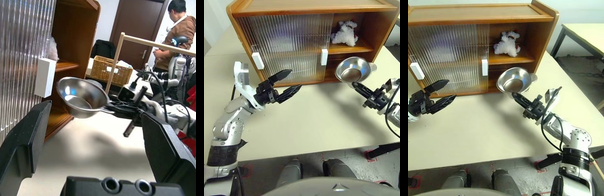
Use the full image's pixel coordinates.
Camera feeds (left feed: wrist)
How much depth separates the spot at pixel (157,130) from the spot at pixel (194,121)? 11.5 inches
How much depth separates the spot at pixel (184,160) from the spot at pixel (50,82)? 7.2 inches
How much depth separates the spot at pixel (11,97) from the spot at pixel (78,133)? 8.6 inches
